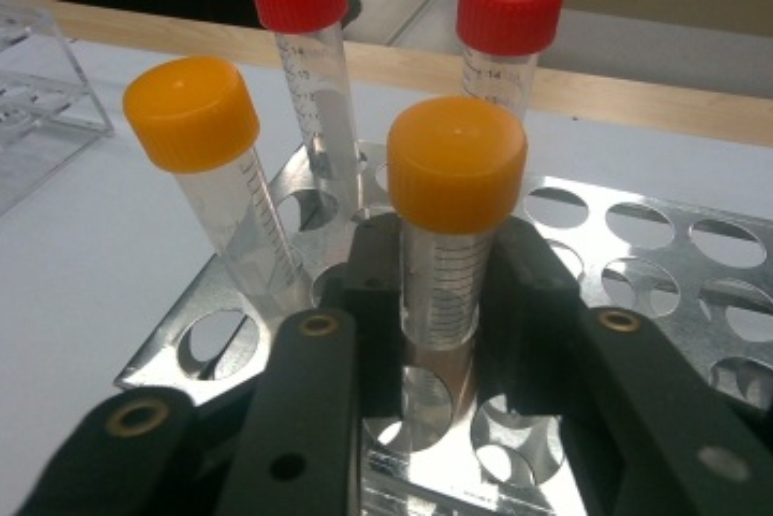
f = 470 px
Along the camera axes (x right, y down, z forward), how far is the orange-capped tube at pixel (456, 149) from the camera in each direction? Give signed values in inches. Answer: (0.2, -0.5, 2.3)
